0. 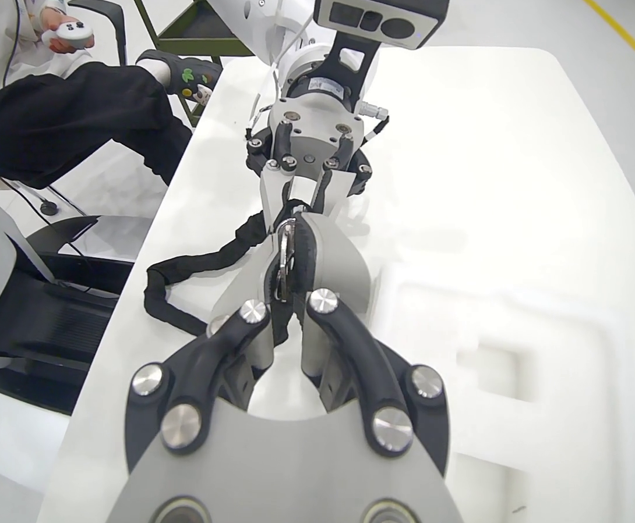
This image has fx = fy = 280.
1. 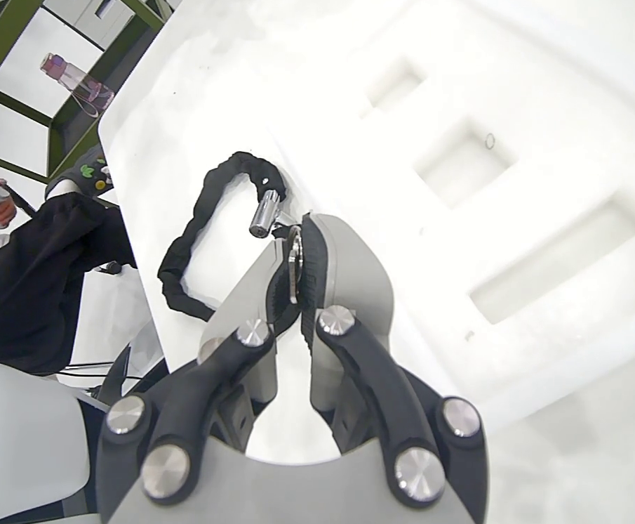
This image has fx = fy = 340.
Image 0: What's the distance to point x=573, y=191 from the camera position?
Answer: approx. 326 millimeters
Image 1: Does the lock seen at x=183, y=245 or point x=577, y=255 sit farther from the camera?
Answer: the lock seen at x=183, y=245
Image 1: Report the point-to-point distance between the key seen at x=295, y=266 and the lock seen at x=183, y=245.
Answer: approx. 319 millimeters
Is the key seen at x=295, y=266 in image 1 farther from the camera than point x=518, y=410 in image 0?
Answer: no
